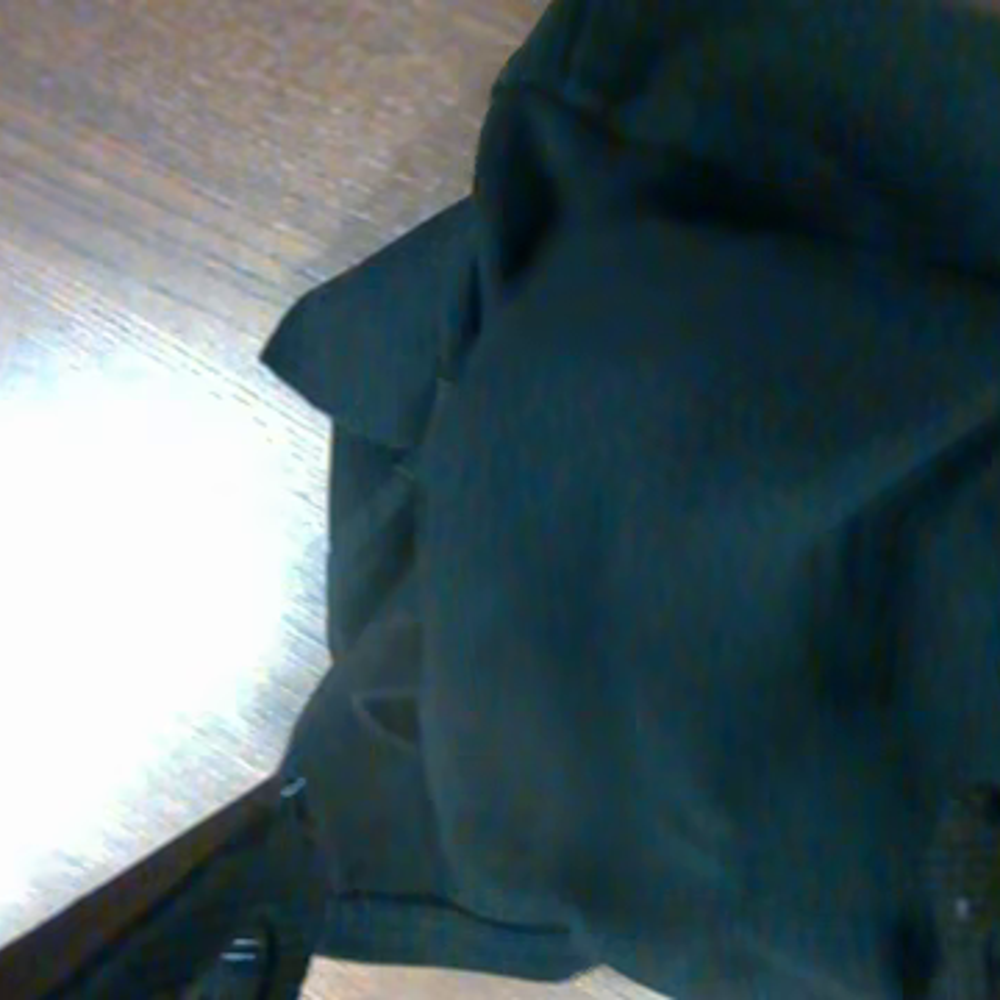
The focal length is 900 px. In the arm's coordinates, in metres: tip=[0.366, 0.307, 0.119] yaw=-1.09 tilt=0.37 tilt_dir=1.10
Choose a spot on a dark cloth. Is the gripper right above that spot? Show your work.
Dark cloth: pixel (923, 404)
Going straight down, the gripper lands at: (714, 644)
Gap right in the image ~ 0.035 m
Gap up in the image ~ 0.043 m
Image right, in the arm's axes = (cos(yaw), sin(yaw)) = (cos(-1.09), sin(-1.09)) = (0.462, -0.887)
Image up, in the arm's axes = (-sin(yaw), cos(yaw)) = (0.887, 0.462)
Move = gap right * image right + gap up * image up = 0.035 * (0.462, -0.887) + 0.043 * (0.887, 0.462) = (0.054, -0.011) m
Target = tip + move = (0.366, 0.307) + (0.054, -0.011) = (0.420, 0.296) m
Distance to move = sqrt(0.054**2 + (-0.011)**2) = 0.055 m
Lined up (within 0.02 m)? 0.055 >= 0.02, so no
